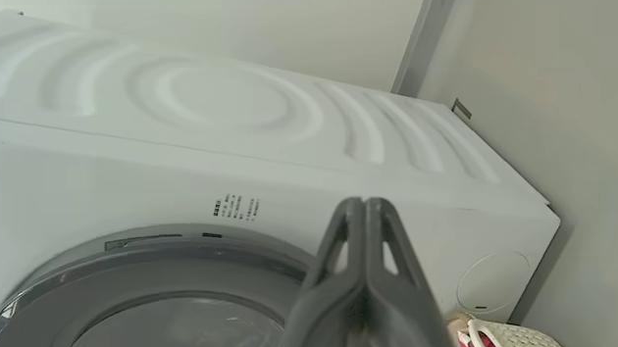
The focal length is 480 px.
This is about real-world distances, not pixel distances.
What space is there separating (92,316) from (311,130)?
0.338 metres

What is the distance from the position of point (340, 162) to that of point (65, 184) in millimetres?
289

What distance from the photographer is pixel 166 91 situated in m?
0.621

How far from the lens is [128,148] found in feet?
1.584

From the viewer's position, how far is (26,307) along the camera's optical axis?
48.4 centimetres

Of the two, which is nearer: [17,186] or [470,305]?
[17,186]

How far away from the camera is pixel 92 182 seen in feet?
1.562

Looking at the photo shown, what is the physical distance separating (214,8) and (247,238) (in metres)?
0.602

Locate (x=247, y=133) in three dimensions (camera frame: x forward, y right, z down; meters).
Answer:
(0.581, -0.071, -0.047)

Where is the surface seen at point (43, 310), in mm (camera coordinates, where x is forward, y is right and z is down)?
(496, -267, 138)

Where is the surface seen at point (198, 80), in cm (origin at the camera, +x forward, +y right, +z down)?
(69.0, -15.1, -12.8)

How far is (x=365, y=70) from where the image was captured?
1.036 meters

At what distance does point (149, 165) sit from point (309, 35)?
0.606 metres

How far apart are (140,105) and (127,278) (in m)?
0.193

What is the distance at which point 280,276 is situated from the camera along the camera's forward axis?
0.503 metres

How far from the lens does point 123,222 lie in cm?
50.6

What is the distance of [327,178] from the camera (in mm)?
530

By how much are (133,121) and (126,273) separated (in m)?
0.160

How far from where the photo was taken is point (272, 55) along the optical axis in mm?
1009
